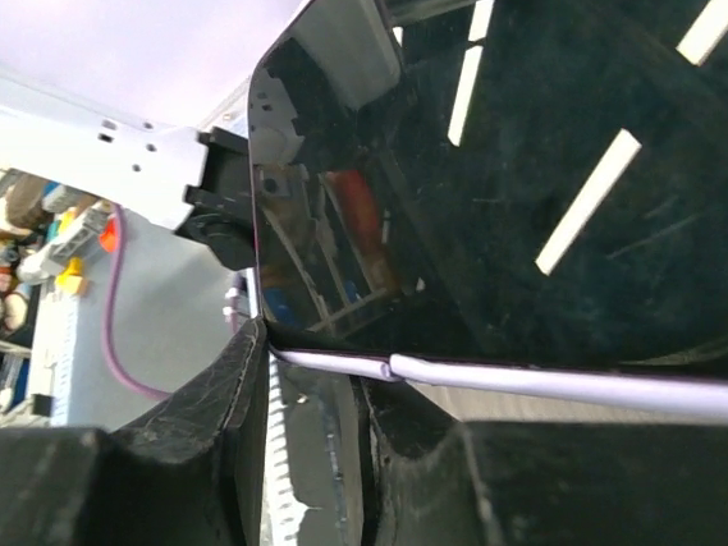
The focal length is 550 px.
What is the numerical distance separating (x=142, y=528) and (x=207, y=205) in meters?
0.348

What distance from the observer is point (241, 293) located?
54.8 centimetres

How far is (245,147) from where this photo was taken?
404 mm

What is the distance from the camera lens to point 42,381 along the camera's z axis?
741 millimetres

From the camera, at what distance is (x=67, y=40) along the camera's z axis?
59.4cm

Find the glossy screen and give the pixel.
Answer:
[540,157]

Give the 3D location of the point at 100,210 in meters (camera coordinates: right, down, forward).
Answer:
(-0.382, -0.091, 0.770)

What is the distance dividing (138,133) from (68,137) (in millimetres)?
45

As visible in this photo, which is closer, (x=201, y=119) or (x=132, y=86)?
(x=132, y=86)

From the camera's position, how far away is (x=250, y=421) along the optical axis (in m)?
0.103

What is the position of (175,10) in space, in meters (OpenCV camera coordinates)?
(-0.211, -0.295, 0.603)

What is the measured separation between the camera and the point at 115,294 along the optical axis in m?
0.710

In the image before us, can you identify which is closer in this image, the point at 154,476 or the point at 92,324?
the point at 154,476

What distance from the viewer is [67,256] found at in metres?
0.798

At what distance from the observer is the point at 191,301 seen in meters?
0.602

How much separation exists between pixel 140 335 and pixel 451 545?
0.652m

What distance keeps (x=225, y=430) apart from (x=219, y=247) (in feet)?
1.138

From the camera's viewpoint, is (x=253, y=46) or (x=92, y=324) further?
(x=92, y=324)
